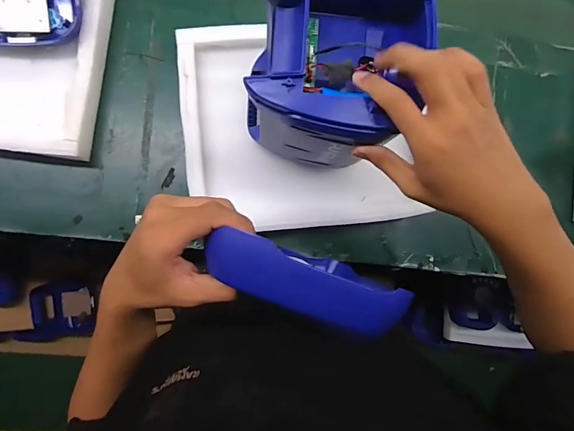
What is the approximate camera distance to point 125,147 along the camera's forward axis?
0.54 metres

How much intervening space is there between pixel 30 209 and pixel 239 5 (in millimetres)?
434

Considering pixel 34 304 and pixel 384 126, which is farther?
pixel 34 304

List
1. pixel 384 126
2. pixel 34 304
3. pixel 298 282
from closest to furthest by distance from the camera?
1. pixel 298 282
2. pixel 384 126
3. pixel 34 304

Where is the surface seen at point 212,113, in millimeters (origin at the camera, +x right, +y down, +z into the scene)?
(-107, -147, 523)

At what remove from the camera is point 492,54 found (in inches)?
23.47

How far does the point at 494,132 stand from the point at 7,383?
1528 millimetres

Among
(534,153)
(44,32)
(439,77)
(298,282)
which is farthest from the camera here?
(534,153)

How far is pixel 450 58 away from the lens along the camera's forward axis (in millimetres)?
292

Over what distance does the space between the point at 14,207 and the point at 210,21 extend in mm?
396

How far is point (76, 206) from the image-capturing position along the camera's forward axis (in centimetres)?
52.4

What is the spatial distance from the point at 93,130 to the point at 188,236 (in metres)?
0.36

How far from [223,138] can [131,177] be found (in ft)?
0.49

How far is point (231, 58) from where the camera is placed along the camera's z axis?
20.56 inches

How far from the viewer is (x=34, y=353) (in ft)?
3.84

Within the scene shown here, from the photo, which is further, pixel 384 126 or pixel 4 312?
pixel 4 312

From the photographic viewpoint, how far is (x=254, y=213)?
0.54 m

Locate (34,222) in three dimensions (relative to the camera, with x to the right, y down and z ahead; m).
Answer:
(-0.360, 0.010, 0.516)

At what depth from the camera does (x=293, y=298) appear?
26.2 centimetres

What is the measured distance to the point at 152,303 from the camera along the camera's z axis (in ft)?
0.97

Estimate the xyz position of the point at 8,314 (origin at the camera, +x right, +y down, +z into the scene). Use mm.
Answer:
(-841, 299, 1094)

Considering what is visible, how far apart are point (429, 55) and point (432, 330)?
0.99 meters

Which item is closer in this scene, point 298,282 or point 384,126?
point 298,282
